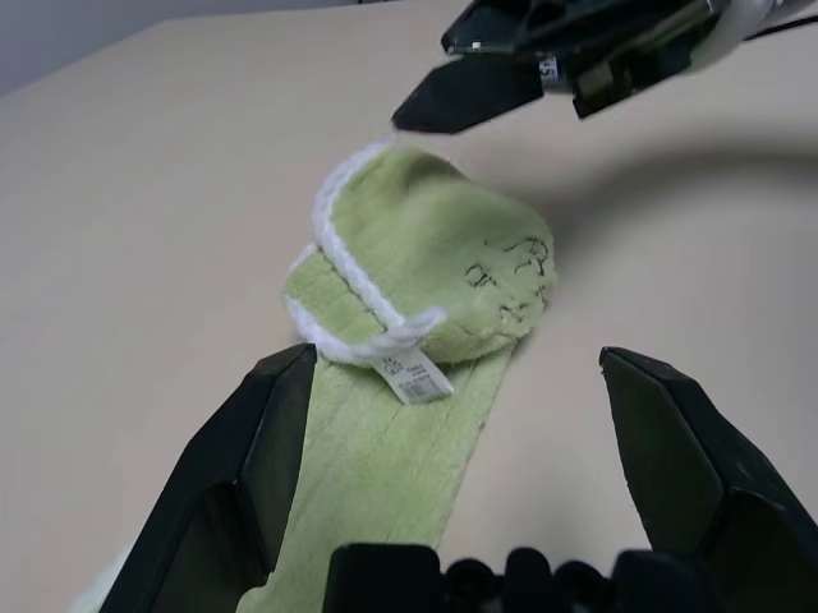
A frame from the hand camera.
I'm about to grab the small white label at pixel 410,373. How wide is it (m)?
about 0.027 metres

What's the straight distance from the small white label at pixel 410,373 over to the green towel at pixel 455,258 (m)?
about 0.059 metres

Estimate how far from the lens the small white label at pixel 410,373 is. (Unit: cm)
about 22.2 centimetres

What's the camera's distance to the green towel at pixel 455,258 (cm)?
about 23.9 centimetres

